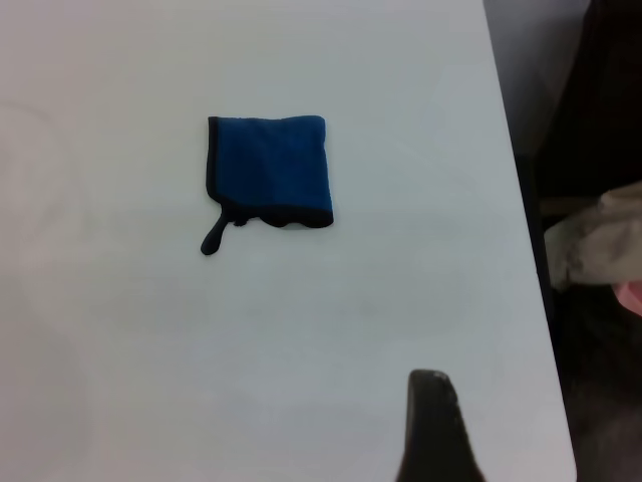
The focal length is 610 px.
**Question:** i need the depth for the surface at [280, 98]
**Answer:** Its depth is about 614 mm.

**Question:** I wonder if the surface at [176, 268] is further away from the camera than the surface at [114, 456].
**Answer:** Yes.

**Question:** Looking at this photo, what's the depth of the surface at [143, 226]?
**Answer:** That's 539 mm.

**Question:** At what distance from the camera does the surface at [284, 27] appear?
**Answer:** Somewhere near 662 mm.

**Question:** Which one is deeper in the image, the surface at [267, 251] or the surface at [615, 449]?
**Answer:** It would be the surface at [615, 449].

**Question:** Roughly how far is the surface at [280, 98] from the surface at [284, 27] in the actual scene?
**Answer:** Around 100 mm, point to point.

